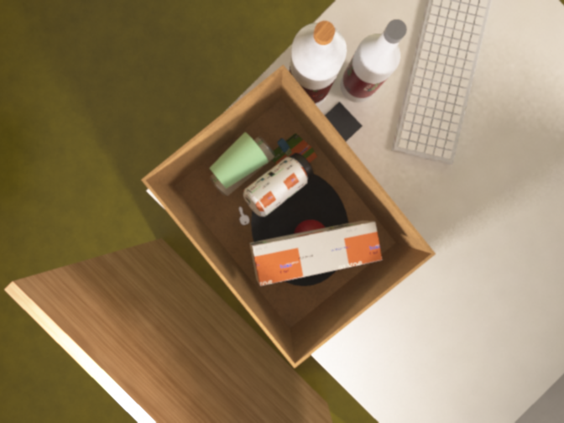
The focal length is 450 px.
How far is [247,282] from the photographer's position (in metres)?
0.898

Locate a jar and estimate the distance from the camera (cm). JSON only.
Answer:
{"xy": [278, 184], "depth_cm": 79.3}

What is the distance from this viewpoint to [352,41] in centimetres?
96.0

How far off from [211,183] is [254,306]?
0.299 metres

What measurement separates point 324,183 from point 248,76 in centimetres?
100.8

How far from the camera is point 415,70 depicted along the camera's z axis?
949 millimetres

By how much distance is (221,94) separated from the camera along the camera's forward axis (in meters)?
1.792

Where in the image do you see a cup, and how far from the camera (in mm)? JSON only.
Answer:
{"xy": [238, 161], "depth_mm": 819}

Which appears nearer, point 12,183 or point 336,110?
point 336,110

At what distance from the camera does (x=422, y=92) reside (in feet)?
3.108

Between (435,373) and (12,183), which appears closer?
(435,373)

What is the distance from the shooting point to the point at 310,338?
31.71 inches

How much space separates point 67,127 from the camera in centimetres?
178.2

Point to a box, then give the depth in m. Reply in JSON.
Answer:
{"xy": [315, 252], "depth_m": 0.776}

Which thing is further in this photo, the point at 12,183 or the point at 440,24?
the point at 12,183

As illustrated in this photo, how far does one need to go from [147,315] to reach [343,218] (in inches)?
21.26

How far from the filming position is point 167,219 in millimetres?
1794

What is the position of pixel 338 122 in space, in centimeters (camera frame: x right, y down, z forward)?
(12.0, -18.9, 95.9)

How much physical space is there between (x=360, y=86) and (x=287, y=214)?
0.921 feet

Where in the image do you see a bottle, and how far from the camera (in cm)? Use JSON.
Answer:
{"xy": [317, 59], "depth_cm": 69.4}

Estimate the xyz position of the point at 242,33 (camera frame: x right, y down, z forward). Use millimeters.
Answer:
(-159, -708, 1791)
